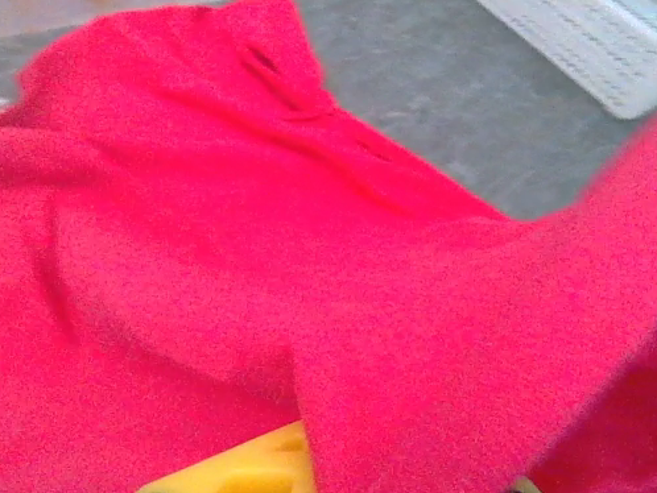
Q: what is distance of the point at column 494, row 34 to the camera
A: Around 0.579 m.
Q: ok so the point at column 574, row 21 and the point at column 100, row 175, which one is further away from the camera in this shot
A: The point at column 574, row 21.
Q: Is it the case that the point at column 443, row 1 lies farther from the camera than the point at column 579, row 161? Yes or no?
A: Yes.
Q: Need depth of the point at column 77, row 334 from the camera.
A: Around 0.337 m.
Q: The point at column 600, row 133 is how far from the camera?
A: Around 0.512 m.
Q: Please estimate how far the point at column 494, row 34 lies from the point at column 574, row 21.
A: Around 0.103 m.
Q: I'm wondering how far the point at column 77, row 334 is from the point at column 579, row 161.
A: Around 0.451 m.
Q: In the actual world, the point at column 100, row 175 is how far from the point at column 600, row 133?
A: Around 0.465 m.
